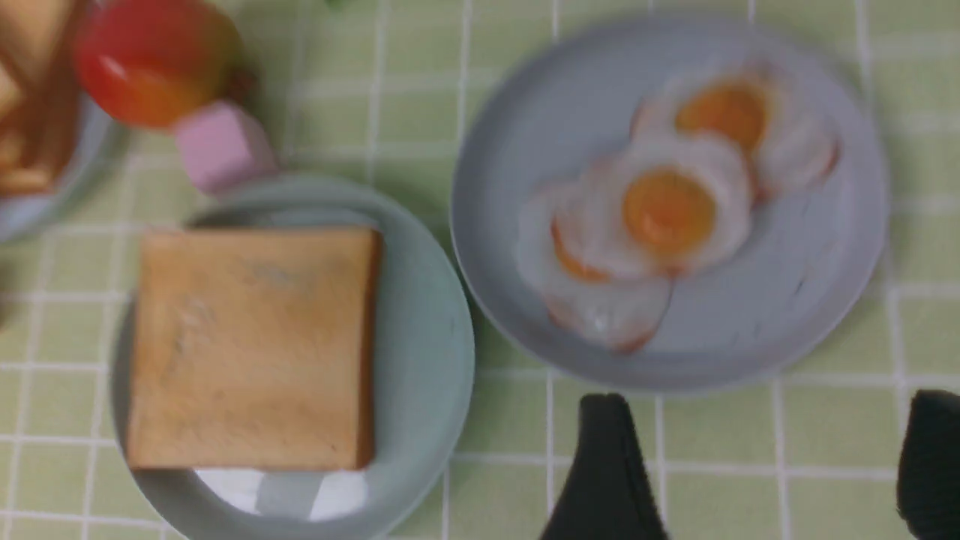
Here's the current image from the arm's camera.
Hey, the place where the slice seen at 251,379 is: how would the plate seen at 751,313 have to move to get there, in the camera's left/right, up/down and forward/back? Give it in cm. Round it.
left: 22, down: 3, forward: 2
So the gripper opens to 9 cm. Is the slice too wide for it?
Yes
Looking through the camera, how would the plate seen at 751,313 have to move, left/right, up/down and forward/back, to end up at the egg seen at 608,310? Give it in cm. Round it.
left: 6, up: 0, forward: 1
